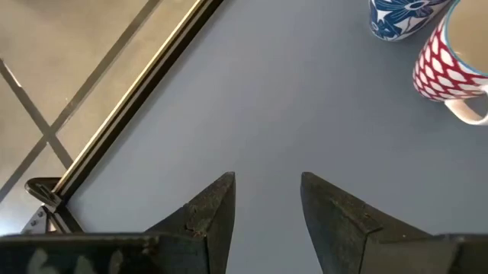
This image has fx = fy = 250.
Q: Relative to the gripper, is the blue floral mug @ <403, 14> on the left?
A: no
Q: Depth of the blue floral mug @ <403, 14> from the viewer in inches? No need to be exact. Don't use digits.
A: ten inches
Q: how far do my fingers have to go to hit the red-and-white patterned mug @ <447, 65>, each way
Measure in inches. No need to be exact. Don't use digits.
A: right: six inches; up: two inches; forward: five inches
